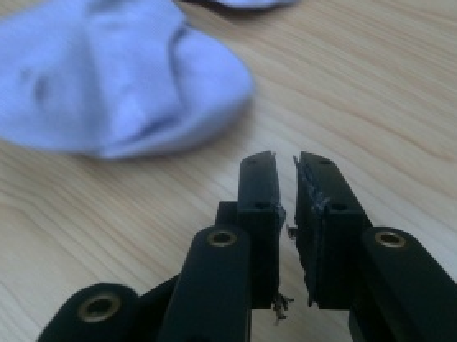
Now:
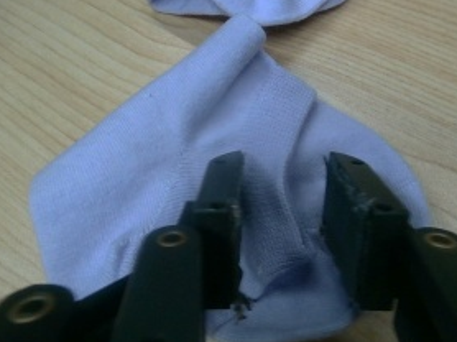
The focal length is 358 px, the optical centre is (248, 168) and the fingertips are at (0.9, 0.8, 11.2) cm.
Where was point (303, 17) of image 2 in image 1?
[264, 5]
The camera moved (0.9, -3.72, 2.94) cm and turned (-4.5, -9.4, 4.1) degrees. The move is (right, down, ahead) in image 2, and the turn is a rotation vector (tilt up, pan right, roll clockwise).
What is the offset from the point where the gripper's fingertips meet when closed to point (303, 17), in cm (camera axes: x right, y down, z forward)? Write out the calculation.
Same point in image 1: (264, 5)
Lens distortion: small
Corrected for the turn = (264, 5) rotated by (4.5, 9.4, -4.1) degrees = (312, -37)
Shift in y = -37 - 17 = -54 px
Pixels from centre = -37 - 168 = -205 px
Depth = (focal length * move down - pixels from centre * move ahead) / shift = (358 * (-3.72) - (-205) * 2.94) / (-54) = (-1331.76 - (-602.7)) / (-54) = -729.06 / (-54) = 13.5 cm
Right of the camera = (x - centre x) * depth / focal length = (303 - 248) * 13.5 / 358 = 2.1 cm
Down from the camera = (y - centre y) * depth / focal length = (17 - 168) * 13.5 / 358 = -5.7 cm
From the fingertips = (right, down, depth) - fingertips = (2.1, -5.7, 13.5) - (0.9, 0.8, 11.2) = (1.2, -6.5, 2.3) cm
Between the fingers? no
